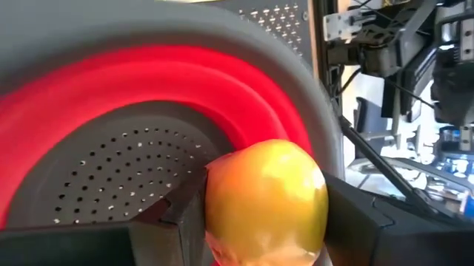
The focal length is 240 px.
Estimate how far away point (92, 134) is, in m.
0.132
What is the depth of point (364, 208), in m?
0.068
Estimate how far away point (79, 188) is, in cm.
13.2
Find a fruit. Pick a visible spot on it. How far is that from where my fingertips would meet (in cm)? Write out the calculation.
Where the fingertips would meet: pixel (261, 177), depth: about 11.0 cm
Fruit: pixel (266, 193), depth: about 7.5 cm
Forward = object depth - fingertip depth = 7.5 - 11.0 = -3.5 cm
Right of the fingertips: about -0.2 cm
Down from the fingertips: about -0.1 cm
Straight-line distance = sqrt(forward^2 + right^2 + down^2) = sqrt((-3.5)^2 + (-0.2)^2 + (-0.1)^2) = 3.5 cm
